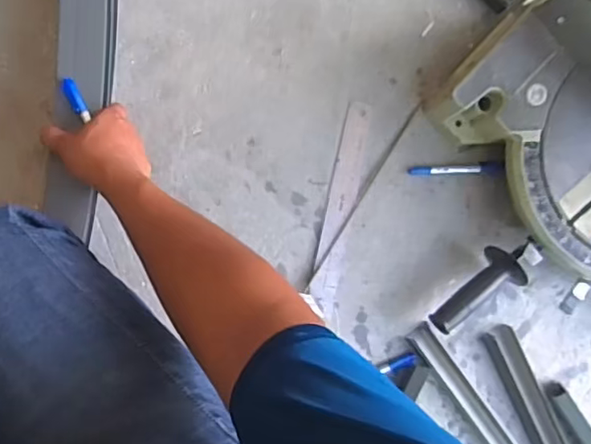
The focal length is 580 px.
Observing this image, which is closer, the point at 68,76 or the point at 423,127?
the point at 68,76

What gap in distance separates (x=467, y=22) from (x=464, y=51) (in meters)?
0.037

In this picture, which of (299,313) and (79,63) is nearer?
(299,313)

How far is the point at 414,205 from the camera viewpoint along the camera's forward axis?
81.6cm

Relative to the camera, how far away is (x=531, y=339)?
85.0cm

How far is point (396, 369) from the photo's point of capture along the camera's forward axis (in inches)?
30.98

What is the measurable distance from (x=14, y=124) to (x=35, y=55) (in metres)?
0.092

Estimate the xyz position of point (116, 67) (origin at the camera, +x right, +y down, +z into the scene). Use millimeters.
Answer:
(-230, -193, 743)

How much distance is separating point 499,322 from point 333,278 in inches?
9.55

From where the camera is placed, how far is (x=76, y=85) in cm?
62.4

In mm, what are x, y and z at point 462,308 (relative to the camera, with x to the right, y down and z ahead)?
(206, 113, 764)

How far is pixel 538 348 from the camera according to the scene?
2.801ft

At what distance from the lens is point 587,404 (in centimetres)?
86.6

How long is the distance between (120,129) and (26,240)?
0.611 feet

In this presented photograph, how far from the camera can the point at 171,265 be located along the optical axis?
0.443 metres

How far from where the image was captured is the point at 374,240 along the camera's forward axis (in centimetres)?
80.2

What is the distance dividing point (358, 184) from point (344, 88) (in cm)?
12.8

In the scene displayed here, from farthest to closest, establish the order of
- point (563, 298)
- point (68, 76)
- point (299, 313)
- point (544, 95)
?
point (563, 298) → point (544, 95) → point (68, 76) → point (299, 313)

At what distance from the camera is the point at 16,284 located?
41.5 cm

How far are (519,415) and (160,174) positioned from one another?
1.950ft

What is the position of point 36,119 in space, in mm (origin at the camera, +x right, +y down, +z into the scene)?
(-333, -130, 724)

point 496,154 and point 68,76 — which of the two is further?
point 496,154

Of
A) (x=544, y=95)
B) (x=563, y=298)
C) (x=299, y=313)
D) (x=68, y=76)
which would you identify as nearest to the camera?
(x=299, y=313)
